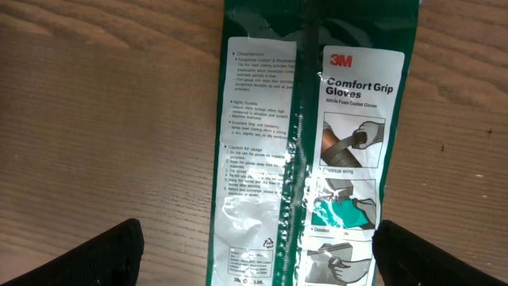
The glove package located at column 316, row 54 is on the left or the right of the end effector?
Right.
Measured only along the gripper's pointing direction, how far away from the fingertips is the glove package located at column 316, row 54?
4.7in.
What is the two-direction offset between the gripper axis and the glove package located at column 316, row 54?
Right by 1.7in, up by 1.9in.
